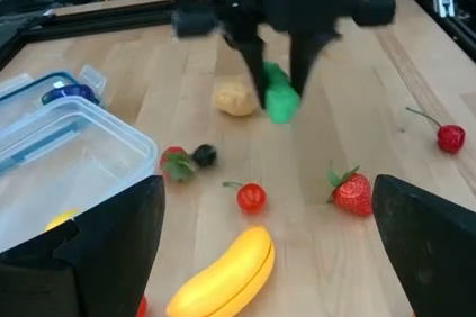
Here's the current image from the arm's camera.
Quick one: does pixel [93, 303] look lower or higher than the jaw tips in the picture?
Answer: lower
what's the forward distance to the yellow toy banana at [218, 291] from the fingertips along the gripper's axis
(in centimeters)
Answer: 9.3 centimeters
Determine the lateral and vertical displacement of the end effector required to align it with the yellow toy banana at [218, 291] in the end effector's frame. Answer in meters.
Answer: 0.017 meters left, 0.126 meters down
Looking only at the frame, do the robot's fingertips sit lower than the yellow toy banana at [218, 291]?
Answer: no
